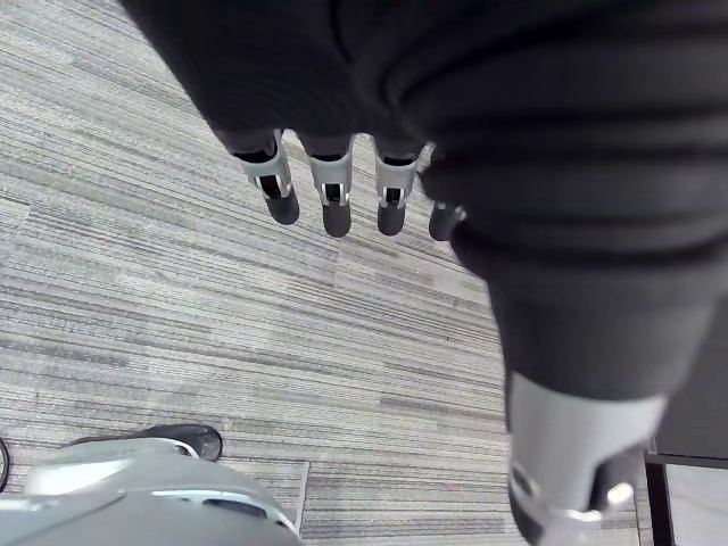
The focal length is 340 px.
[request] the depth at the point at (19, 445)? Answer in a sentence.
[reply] The distance between the lens and the point at (19, 445) is 428mm.
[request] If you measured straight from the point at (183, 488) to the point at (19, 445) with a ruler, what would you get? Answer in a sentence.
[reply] The 3D distance between the point at (183, 488) and the point at (19, 445) comes to 415mm.
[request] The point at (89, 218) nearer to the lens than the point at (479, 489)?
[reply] Yes
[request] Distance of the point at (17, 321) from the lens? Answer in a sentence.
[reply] From the viewpoint of this photo, the point at (17, 321) is 458mm away.
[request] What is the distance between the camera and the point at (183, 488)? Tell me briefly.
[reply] The scene depth at the point at (183, 488) is 201mm.
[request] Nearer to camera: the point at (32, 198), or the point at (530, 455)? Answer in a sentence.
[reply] Of the point at (32, 198) and the point at (530, 455), the lower depth value goes to the point at (530, 455).
